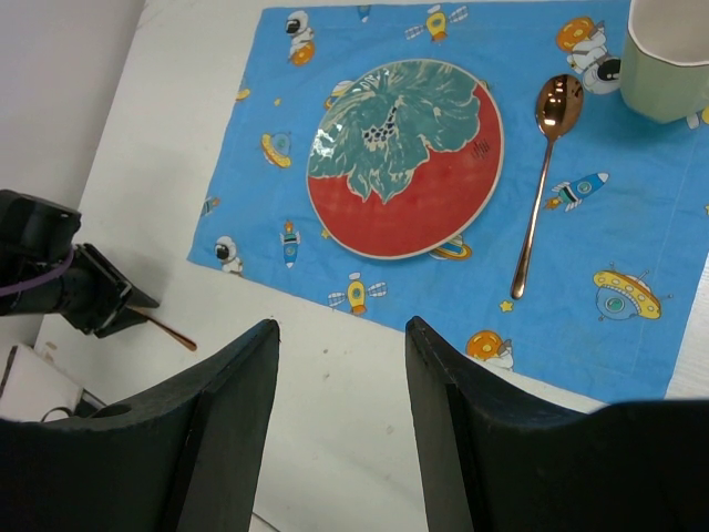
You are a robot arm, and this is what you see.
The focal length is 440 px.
whats the distance gripper tips -> the spoon near (543, 177)
[A] 151 mm [B] 330 mm
B

The cup near (665, 61) closer than 700 mm to the fingertips?
[A] Yes [B] No
A

how far is the plate near (404, 155) in front of gripper along the direction its pointing
[A] 710 mm [B] 206 mm [C] 470 mm [D] 311 mm
D

Does the plate near (404, 155) lie left or right of the jaws?
[A] left [B] right
B

